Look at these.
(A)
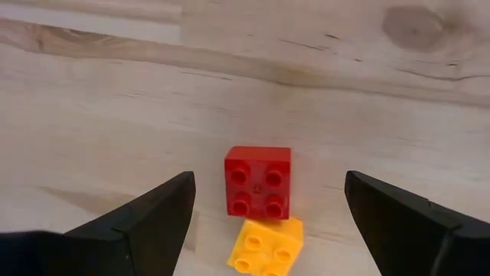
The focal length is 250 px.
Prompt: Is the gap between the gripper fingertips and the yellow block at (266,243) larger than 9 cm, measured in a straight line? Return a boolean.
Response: False

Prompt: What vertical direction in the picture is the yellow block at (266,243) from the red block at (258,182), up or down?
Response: down

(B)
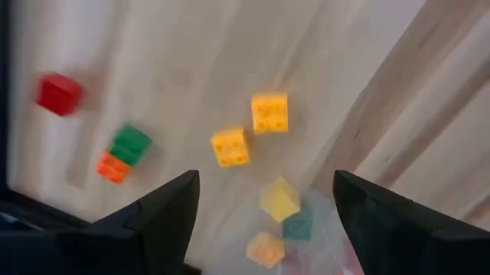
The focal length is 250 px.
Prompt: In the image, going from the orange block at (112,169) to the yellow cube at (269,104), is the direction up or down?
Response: up

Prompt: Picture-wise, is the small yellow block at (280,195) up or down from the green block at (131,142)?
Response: down

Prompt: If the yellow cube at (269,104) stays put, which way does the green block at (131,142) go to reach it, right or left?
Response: right

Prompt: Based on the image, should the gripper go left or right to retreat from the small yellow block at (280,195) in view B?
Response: left

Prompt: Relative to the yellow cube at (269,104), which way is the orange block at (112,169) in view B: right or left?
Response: left

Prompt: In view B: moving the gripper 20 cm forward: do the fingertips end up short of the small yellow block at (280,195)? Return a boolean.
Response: False

